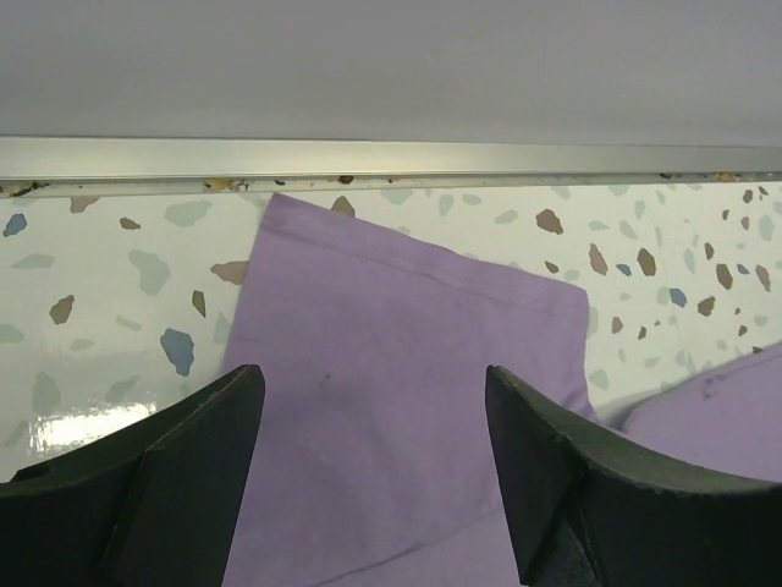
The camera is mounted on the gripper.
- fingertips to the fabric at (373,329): 4 inches.
